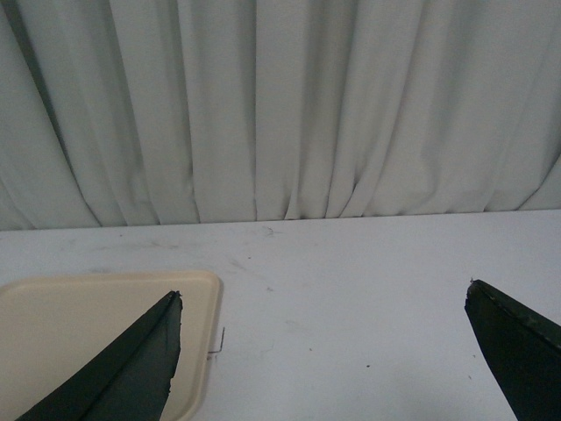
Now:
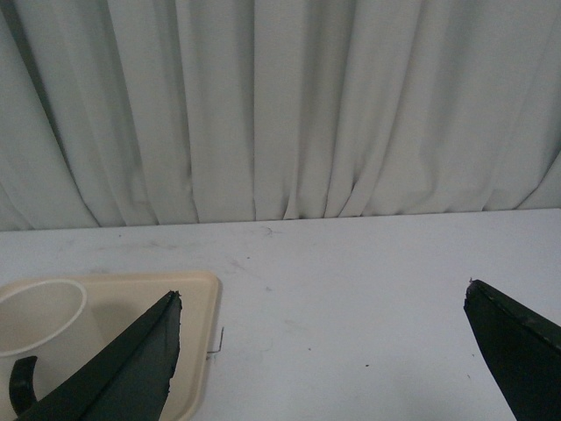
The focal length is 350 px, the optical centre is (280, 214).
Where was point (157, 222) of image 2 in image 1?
[158, 222]
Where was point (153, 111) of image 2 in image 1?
[155, 111]
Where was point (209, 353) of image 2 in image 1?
[210, 353]
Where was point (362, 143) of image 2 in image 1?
[364, 143]
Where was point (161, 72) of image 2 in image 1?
[163, 72]
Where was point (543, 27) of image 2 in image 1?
[546, 28]
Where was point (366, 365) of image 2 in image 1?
[367, 365]
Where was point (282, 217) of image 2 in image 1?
[283, 218]
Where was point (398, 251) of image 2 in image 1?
[399, 251]
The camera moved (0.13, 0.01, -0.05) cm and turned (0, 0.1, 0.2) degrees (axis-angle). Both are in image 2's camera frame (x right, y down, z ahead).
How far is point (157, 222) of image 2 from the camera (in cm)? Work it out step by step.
Match in image 1: (158, 222)
Lens distortion: small
Corrected for the turn = (158, 222) rotated by (0, -0.1, -0.2) degrees = (157, 222)
Shift in x = 157 − 157 = 0 px, too small to triangulate
Depth by eye ≈ 62.4 cm
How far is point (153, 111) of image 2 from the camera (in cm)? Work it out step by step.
Match in image 1: (155, 111)
Lens distortion: small
Corrected for the turn = (155, 111) rotated by (0, -0.1, -0.2) degrees = (154, 111)
Shift in x = 154 − 153 = 1 px, too small to triangulate
Depth by eye ≈ 48.7 cm
